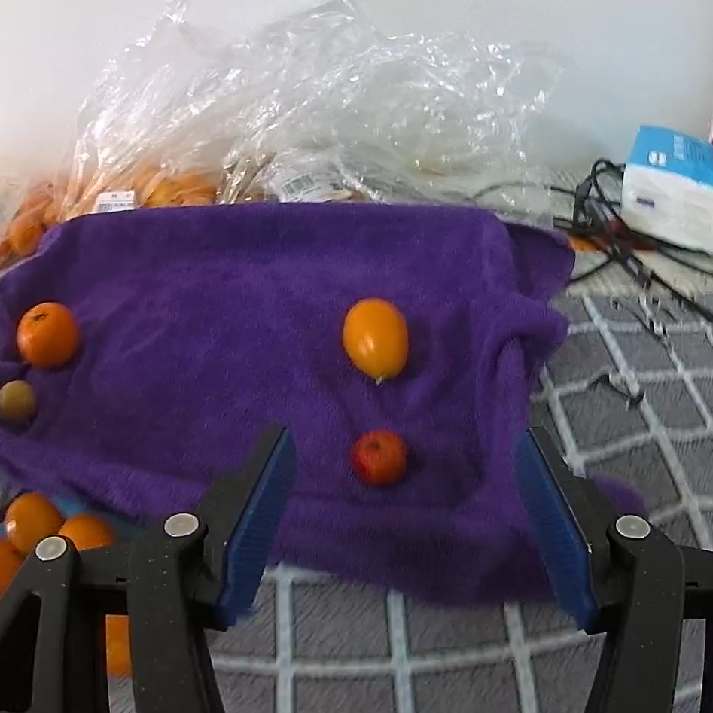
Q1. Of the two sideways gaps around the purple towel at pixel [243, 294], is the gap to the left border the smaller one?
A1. yes

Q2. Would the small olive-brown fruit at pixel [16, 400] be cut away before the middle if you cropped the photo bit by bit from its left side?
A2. yes

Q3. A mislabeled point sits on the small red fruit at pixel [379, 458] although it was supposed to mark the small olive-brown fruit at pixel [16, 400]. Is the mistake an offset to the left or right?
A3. right

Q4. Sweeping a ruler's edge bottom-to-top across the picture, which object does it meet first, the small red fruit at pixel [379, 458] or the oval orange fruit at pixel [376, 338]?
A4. the small red fruit

